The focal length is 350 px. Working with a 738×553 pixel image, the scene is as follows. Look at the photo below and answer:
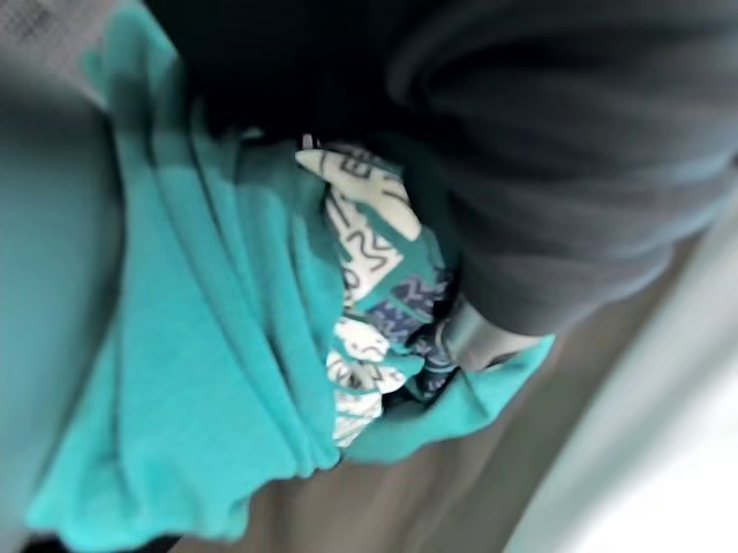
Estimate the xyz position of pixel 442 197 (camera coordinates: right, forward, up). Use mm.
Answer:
(16, 86, 22)

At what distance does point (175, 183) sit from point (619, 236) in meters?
0.091

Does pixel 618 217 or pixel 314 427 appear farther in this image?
pixel 314 427

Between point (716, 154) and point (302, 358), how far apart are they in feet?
0.296

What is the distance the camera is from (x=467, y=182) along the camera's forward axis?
0.071 metres

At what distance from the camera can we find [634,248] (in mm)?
72

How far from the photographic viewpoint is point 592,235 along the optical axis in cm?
6.9

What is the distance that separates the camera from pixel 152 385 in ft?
0.248

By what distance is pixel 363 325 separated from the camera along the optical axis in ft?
0.312

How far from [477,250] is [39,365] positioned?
9.2 cm

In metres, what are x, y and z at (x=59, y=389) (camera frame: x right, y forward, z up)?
(-0.066, 0.072, -0.021)

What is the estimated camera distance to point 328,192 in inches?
3.30

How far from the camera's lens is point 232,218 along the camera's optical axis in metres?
0.076

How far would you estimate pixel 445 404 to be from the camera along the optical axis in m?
0.126

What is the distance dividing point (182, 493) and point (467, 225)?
9.3 cm

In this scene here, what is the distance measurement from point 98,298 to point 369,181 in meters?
0.065

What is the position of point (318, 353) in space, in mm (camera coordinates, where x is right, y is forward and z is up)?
(-16, 91, -17)

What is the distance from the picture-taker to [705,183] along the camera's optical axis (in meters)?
0.063

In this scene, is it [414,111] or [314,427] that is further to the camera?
[314,427]

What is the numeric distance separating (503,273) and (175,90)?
8.5cm
